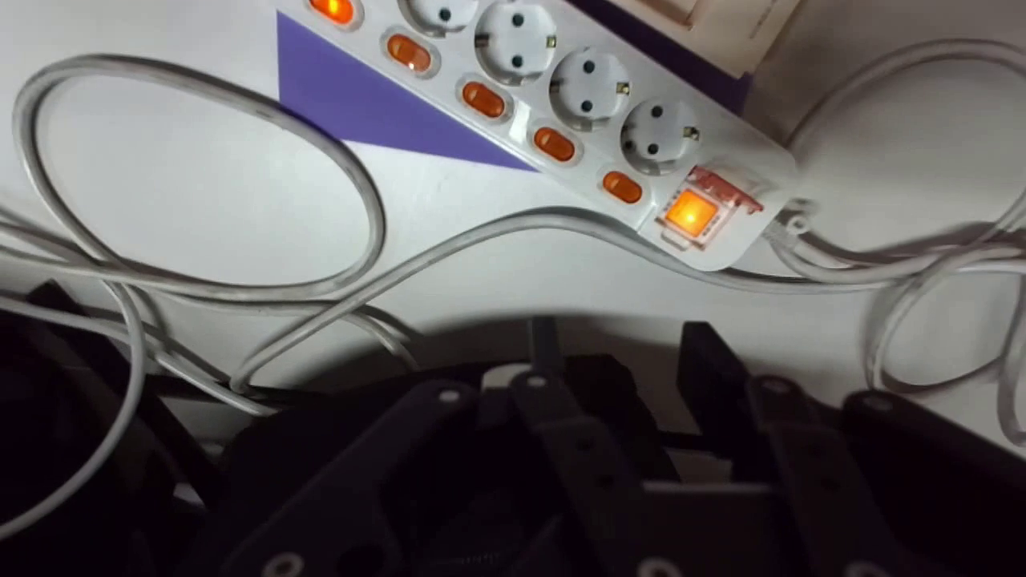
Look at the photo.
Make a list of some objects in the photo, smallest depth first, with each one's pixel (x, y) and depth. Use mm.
1. white power strip: [543, 81]; 287 mm
2. white cable: [918, 273]; 335 mm
3. white cable: [330, 300]; 390 mm

